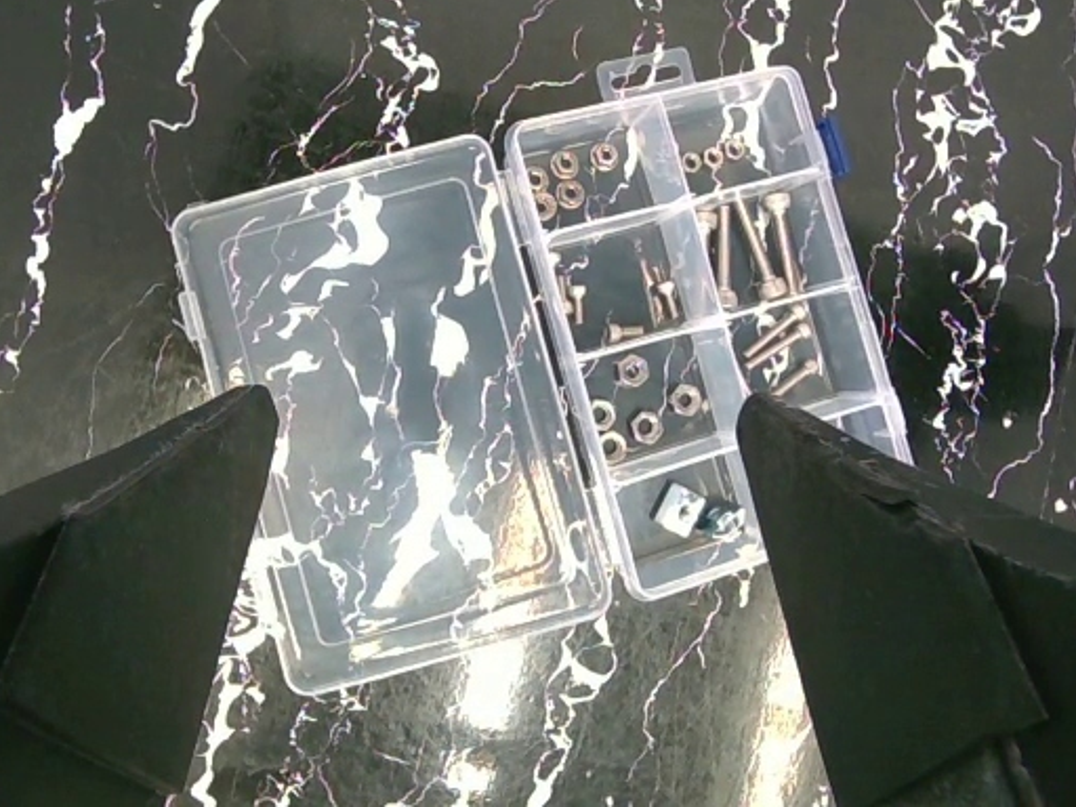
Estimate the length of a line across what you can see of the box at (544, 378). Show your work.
Physical size ≈ 20.8 cm
Edges: (473, 136), (609, 598)
Apparent size = √((609 − 473)² + (598 − 136)²) = 482 px
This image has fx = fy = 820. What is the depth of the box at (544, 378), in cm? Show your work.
Depth = focal length × physical size ÷ apparent size = 820 × 20.8 ÷ 482 = 35.4 cm
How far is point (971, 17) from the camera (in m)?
0.415
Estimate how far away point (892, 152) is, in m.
0.400
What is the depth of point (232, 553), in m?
0.128
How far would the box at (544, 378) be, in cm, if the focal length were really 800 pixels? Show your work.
Depth = focal length × physical size ÷ apparent size = 800 × 20.8 ÷ 482 = 34.5 cm
